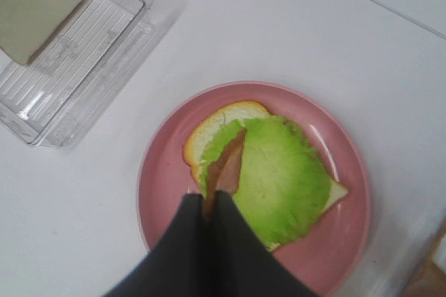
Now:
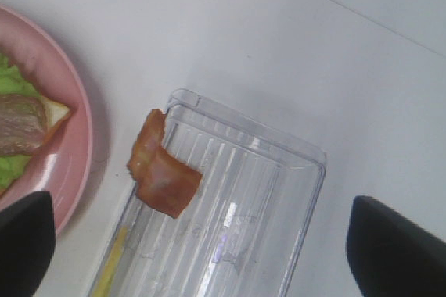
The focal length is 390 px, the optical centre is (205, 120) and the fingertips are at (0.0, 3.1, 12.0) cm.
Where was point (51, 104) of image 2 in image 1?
[334, 182]
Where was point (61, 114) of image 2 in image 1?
[341, 192]
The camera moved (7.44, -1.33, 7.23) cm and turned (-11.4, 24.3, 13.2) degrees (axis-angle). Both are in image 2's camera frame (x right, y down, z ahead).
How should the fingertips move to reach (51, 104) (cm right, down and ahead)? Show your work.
In image 1: (334, 182)
Lens distortion: small
Corrected for the turn = (334, 182) rotated by (11.4, -24.3, -13.2) degrees = (166, 92)
Shift in x = 166 − 51 = 115 px
Pixels from centre = 166 − 205 = -39 px
Depth = (focal length × move right − pixels from centre × move ahead) ÷ shift = (390 × 7.44 − (-39) × 7.23) ÷ 115 = (2901.6 − (-281.97)) ÷ 115 = 3183.57 ÷ 115 = 27.7 cm
Right of the camera = (x − centre x) × depth ÷ focal length = (51 − 205) × 27.7 ÷ 390 = -10.9 cm
Down from the camera = (y − centre y) × depth ÷ focal length = (104 − 120) × 27.7 ÷ 390 = -1.1 cm
Offset = (right, down, depth) − fingertips = (-10.9, -1.1, 27.7) − (0.0, 3.1, 12.0) = (-10.9, -4.2, 15.7) cm
Between the fingers? no
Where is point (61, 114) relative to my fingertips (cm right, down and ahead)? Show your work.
In image 1: (341, 192)
Lens distortion: small
Corrected for the turn = (341, 192) rotated by (11.4, -24.3, -13.2) degrees = (174, 99)
Shift in x = 174 − 61 = 113 px
Pixels from centre = 174 − 205 = -31 px
Depth = (focal length × move right − pixels from centre × move ahead) ÷ shift = (390 × 7.44 − (-31) × 7.23) ÷ 113 = (2901.6 − (-224.13)) ÷ 113 = 3125.73 ÷ 113 = 27.7 cm
Right of the camera = (x − centre x) × depth ÷ focal length = (61 − 205) × 27.7 ÷ 390 = -10.2 cm
Down from the camera = (y − centre y) × depth ÷ focal length = (114 − 120) × 27.7 ÷ 390 = -0.4 cm
Offset = (right, down, depth) − fingertips = (-10.2, -0.4, 27.7) − (0.0, 3.1, 12.0) = (-10.2, -3.5, 15.7) cm
Between the fingers? no
